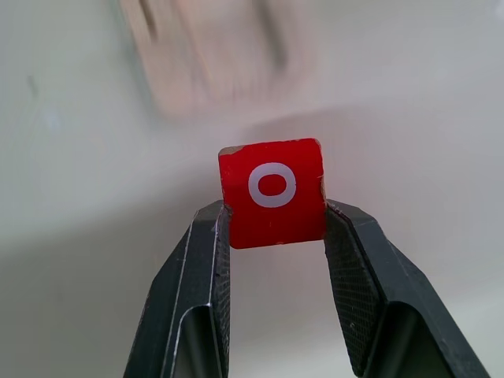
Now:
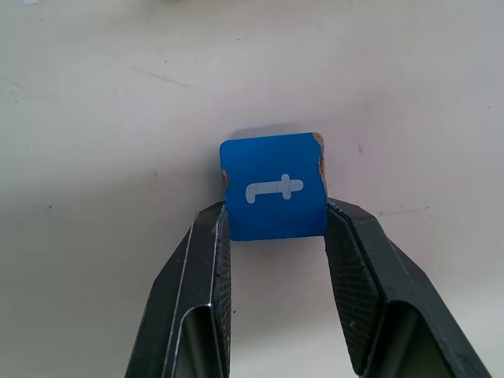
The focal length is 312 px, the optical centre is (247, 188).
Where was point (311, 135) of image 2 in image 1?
moved
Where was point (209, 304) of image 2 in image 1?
on the gripper
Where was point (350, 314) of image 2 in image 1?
on the gripper
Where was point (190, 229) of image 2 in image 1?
on the gripper
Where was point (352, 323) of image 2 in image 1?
on the gripper
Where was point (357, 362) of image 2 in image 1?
on the gripper
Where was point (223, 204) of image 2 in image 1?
on the gripper
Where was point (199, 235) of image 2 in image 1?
on the gripper
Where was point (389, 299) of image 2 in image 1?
on the gripper
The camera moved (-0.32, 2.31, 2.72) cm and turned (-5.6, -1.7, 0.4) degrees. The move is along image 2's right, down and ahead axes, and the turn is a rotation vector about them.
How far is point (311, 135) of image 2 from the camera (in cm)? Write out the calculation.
In image 1: it moved, so can't triangulate
Depth by eye: about 9.1 cm
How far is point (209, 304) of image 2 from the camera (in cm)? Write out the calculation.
In image 1: it moves with the camera, so can't triangulate
Depth by eye: about 6.0 cm
